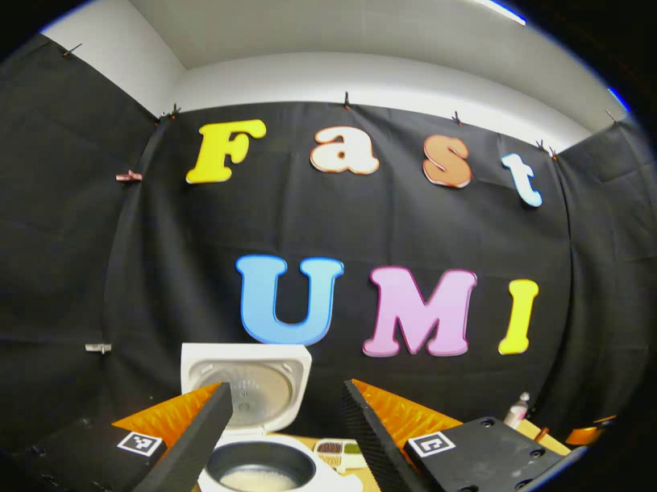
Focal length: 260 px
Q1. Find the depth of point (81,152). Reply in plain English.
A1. The depth of point (81,152) is 51.1 cm.

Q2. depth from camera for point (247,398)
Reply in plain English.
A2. Along the camera's viewing axis, point (247,398) is 37.1 cm out.

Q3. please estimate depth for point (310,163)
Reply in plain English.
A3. Point (310,163) is at a depth of 85.6 cm.

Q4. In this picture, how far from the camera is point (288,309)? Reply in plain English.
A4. From where the picture was taken, point (288,309) is about 73.0 cm away.

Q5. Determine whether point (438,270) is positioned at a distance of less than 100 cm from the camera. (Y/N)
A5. Y

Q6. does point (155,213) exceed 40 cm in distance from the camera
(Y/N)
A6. Y

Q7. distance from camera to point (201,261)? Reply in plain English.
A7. Point (201,261) is at a depth of 74.5 cm.

